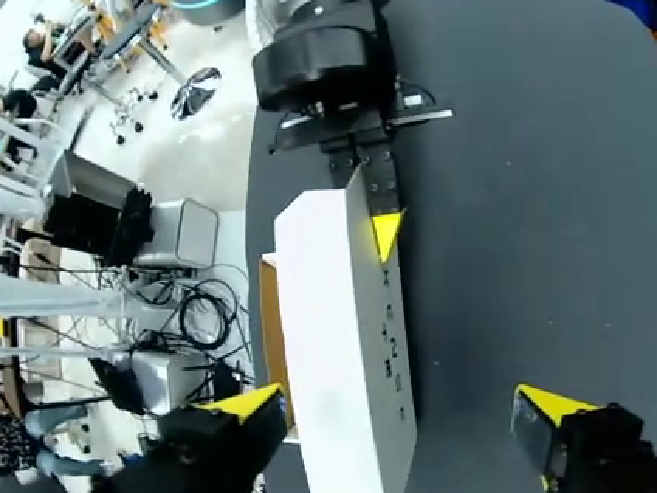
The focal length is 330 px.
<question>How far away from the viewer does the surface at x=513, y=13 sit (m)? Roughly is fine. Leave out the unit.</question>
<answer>0.36</answer>
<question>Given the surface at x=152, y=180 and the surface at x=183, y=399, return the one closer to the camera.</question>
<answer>surface at x=183, y=399</answer>
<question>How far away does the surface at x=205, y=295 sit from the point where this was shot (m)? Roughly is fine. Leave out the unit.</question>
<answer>1.16</answer>
